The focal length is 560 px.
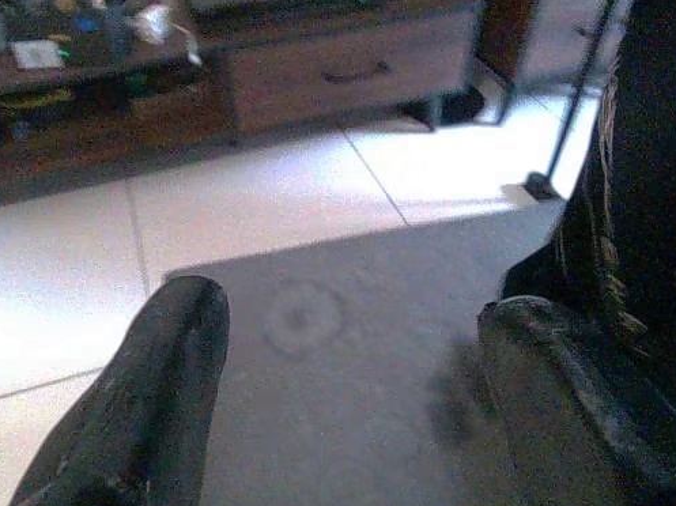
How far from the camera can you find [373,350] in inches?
21.88

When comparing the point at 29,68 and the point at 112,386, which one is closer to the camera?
the point at 112,386

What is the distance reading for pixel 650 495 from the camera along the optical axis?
0.200ft

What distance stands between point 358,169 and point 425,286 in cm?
79.0

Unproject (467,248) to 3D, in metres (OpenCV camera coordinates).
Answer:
(0.152, -0.006, 0.665)

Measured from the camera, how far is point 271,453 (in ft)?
1.60

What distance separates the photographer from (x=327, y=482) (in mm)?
468

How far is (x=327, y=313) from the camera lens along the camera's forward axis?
23.24 inches

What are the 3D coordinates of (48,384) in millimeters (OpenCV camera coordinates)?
(-521, 236, 943)

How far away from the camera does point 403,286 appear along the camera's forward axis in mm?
616

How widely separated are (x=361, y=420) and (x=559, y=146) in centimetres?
90.2

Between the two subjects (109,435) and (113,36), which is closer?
(109,435)

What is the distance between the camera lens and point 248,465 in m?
0.48

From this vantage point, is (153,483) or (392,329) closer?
(153,483)

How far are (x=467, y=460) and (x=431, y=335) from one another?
0.431 ft

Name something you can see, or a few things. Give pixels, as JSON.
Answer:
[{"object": "dark garment", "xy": [665, 204]}]

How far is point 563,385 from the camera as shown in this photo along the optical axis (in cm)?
7.5

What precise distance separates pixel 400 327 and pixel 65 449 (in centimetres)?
52.8
